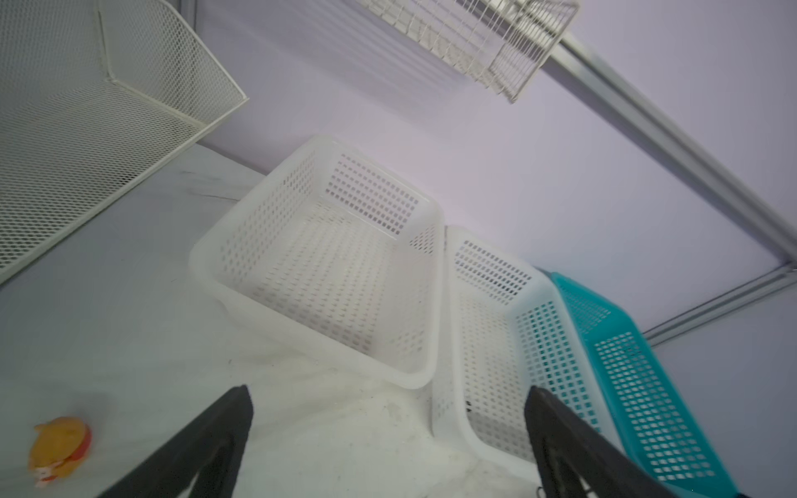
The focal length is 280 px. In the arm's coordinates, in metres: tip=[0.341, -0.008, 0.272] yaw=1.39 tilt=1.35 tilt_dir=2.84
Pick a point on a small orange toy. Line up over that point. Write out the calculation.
Small orange toy: pixel (60, 444)
Where the gripper would land: below the picture
Offset right in the picture ≈ -0.142 m
Offset up in the picture ≈ 0.027 m
Picture right, in the arm's axes = (cos(yaw), sin(yaw)) = (cos(1.39), sin(1.39)) = (0.180, 0.984)
Picture up, in the arm's axes = (-sin(yaw), cos(yaw)) = (-0.984, 0.180)
Move = offset right × picture right + offset up × picture up = -0.142 × (0.180, 0.984) + 0.027 × (-0.984, 0.180) = (-0.052, -0.135) m
New position = tip + move = (0.341, -0.008) + (-0.052, -0.135) = (0.289, -0.143) m
Distance to move = √((-0.052)² + (-0.135)²) = 0.145 m
Lined up already (within 0.02 m)? 0.145 ≥ 0.02, so no
